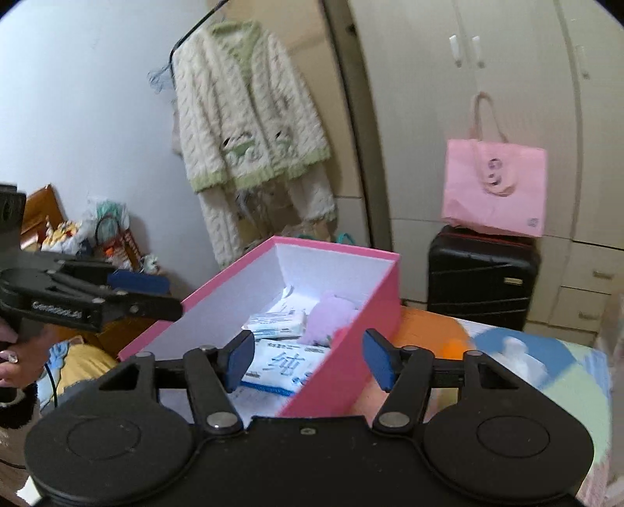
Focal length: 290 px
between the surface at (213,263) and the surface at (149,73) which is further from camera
the surface at (213,263)
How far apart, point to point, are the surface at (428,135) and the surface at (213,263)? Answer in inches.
52.7 inches
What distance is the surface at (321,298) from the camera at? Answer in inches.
16.9 inches
